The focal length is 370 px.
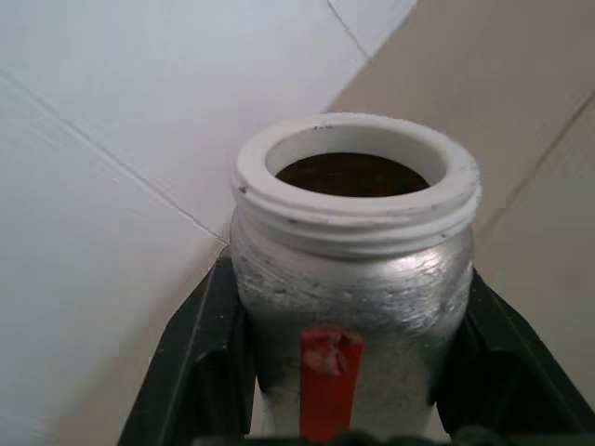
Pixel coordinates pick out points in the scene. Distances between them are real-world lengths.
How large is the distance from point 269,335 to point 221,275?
1.6 centimetres

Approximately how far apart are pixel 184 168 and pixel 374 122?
0.543 meters

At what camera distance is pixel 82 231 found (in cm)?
54.3

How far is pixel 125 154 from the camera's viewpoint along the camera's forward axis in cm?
53.6

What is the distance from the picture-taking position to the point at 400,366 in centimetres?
6.1

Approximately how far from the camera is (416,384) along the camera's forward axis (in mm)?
65

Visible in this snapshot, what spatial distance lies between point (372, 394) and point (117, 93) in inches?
22.15

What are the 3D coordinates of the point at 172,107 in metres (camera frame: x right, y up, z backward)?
(-0.186, 0.175, -0.542)

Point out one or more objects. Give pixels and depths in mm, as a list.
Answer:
- open jar [354, 280]: 54 mm

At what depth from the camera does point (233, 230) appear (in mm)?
64

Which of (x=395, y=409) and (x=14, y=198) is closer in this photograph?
(x=395, y=409)

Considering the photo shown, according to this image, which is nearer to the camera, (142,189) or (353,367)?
(353,367)

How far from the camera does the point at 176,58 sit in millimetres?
527

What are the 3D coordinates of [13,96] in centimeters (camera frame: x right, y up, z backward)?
(-36.8, 16.7, -46.8)

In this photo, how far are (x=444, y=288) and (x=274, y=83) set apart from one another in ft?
1.928

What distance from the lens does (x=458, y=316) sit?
6.3cm

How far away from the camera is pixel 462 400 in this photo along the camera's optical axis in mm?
65

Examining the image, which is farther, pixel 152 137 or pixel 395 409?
pixel 152 137
